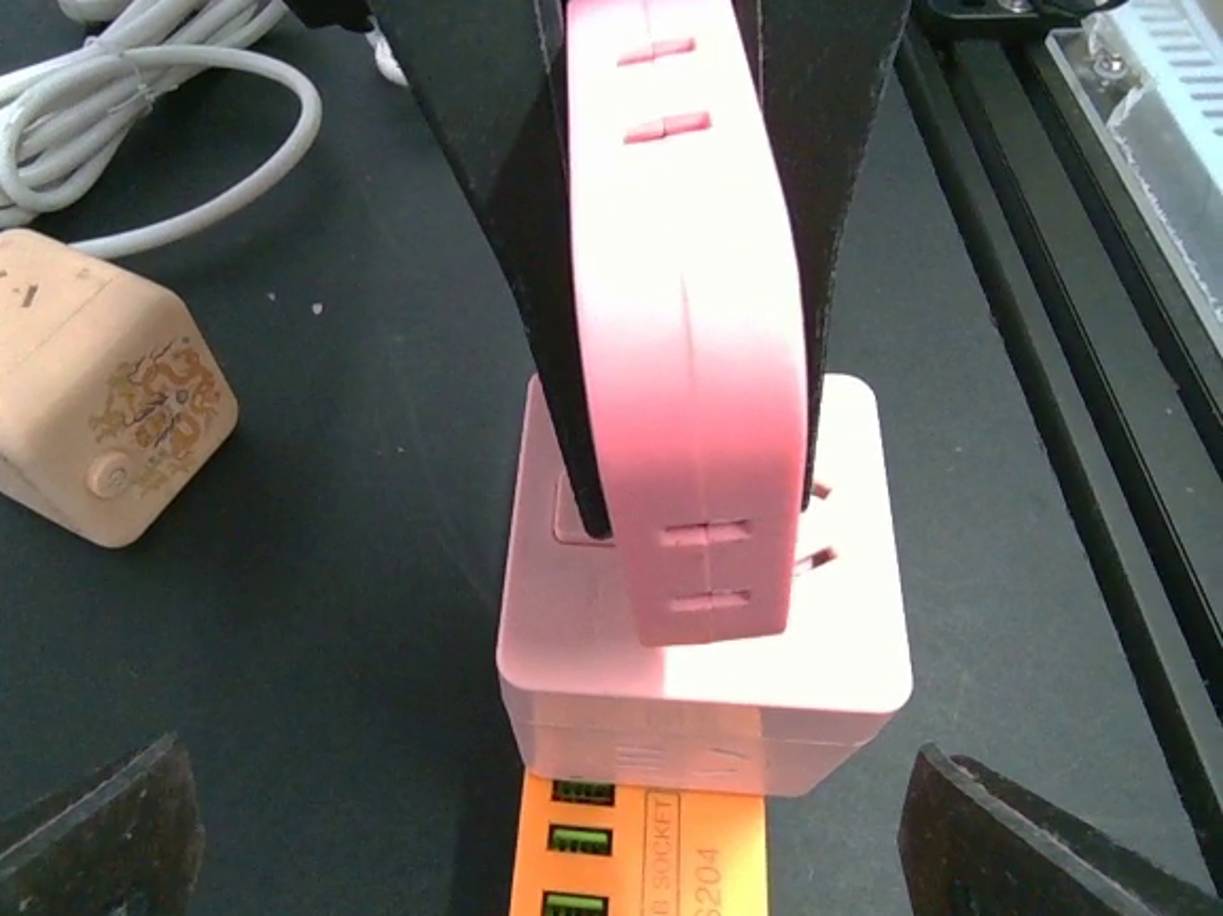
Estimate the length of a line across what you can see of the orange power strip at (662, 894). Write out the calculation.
Real span ≈ 4.8 cm
Opposite edges: (511, 894), (768, 894)
Apparent span = 768 - 511 = 257 px
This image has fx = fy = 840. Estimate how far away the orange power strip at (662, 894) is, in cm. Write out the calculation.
Distance from the camera = focal length * real span / apparent span = 840 * 4.8 / 257 = 15.7 cm
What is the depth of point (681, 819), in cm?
16.3
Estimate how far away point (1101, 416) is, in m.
0.252
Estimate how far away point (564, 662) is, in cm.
11.8
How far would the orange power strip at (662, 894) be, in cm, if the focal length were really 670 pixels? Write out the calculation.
Distance from the camera = focal length * real span / apparent span = 670 * 4.8 / 257 = 12.5 cm
